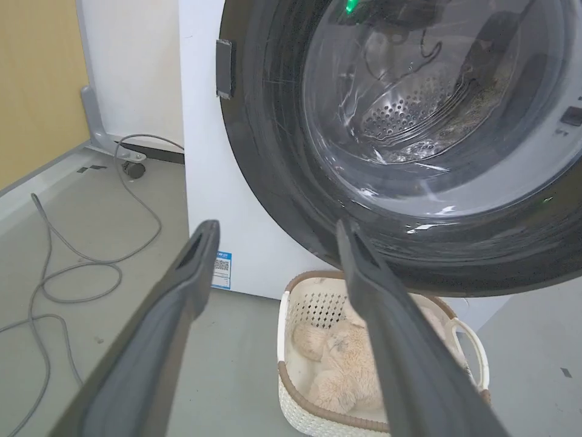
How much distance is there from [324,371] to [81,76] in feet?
3.446

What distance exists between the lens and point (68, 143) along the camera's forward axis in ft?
2.878

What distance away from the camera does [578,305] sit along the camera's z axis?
0.791 meters

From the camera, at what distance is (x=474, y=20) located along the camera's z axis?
34.0 centimetres

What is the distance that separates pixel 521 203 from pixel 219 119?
1.439 feet

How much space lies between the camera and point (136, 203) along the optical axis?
0.865m

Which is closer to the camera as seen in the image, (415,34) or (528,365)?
(415,34)

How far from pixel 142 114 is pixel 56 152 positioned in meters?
0.287

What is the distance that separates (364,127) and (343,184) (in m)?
0.091

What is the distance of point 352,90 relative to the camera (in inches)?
16.07

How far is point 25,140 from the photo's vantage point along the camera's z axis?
0.735 meters

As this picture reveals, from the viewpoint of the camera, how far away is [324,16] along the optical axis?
0.324 meters

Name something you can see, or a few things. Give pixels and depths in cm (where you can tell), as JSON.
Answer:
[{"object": "door", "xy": [274, 152], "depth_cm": 38.9}, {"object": "basket", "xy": [287, 316]}]

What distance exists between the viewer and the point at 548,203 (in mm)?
396

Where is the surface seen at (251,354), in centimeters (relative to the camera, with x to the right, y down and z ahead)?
(-7.4, 25.7, 56.6)

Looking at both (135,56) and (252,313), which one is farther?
(135,56)

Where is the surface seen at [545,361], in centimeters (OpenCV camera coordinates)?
(55.9, 31.5, 64.3)

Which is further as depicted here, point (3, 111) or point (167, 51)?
point (167, 51)
